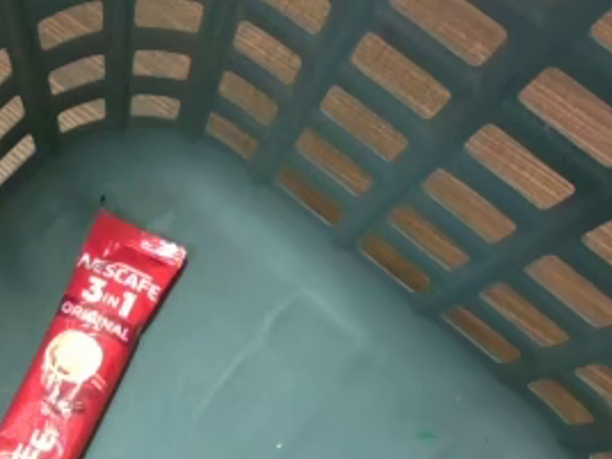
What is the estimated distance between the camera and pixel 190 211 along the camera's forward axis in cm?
25.5

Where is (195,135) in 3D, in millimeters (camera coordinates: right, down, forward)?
(-38, -32, 253)

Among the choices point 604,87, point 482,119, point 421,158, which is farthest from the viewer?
point 421,158

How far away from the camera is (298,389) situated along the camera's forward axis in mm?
249

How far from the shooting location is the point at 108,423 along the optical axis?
0.230 meters

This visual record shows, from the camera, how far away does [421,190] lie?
0.694 feet

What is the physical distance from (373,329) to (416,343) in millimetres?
15

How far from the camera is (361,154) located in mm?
214

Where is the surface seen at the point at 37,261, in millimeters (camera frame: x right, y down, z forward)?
(-90, 10, 240)

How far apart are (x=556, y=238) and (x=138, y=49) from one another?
12.3 cm

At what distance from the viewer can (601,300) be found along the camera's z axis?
0.201 metres

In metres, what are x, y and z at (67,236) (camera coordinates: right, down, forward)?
(-0.081, 0.002, 0.244)

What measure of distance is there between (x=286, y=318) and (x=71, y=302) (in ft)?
0.237

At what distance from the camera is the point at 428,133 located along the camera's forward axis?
0.637 ft

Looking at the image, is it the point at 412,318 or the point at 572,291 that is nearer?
the point at 572,291

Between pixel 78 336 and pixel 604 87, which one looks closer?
pixel 604 87

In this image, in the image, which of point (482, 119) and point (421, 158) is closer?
point (482, 119)

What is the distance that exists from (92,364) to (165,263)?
0.136 ft

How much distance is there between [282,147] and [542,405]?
0.379ft

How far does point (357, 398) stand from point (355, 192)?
71 mm

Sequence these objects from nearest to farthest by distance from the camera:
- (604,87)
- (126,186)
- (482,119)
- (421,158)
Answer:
(604,87)
(482,119)
(421,158)
(126,186)

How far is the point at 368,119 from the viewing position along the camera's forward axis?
8.00 inches

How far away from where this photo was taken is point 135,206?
9.89 inches
